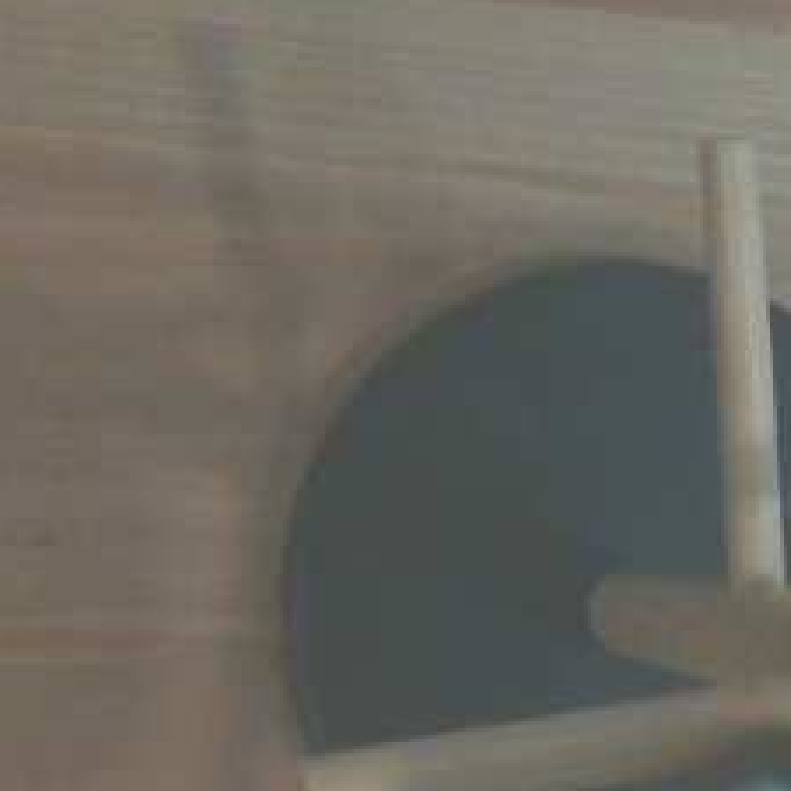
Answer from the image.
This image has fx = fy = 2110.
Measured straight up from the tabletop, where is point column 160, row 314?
About 0 millimetres
